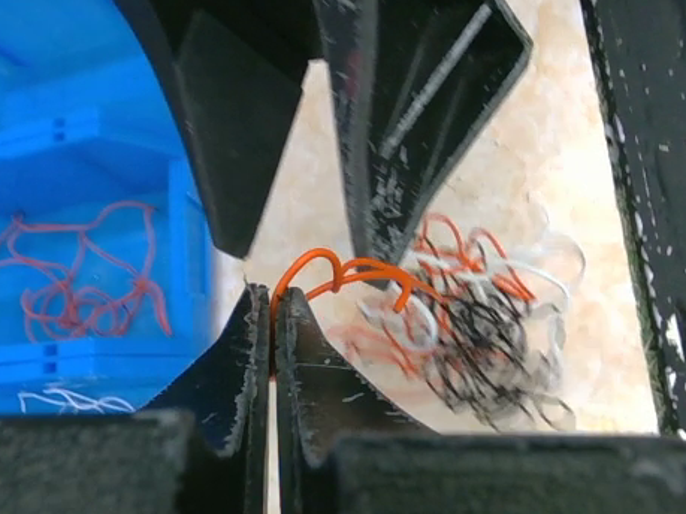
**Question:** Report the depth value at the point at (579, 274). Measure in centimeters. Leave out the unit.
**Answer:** 41.6

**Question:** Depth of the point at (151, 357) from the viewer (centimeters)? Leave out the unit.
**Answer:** 39.6

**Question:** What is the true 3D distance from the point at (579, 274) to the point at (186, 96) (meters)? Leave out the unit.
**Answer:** 0.299

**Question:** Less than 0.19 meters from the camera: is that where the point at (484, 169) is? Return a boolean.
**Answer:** false

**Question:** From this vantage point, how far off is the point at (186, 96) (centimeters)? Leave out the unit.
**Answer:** 19.6

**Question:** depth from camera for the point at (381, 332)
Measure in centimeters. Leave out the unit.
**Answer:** 44.2

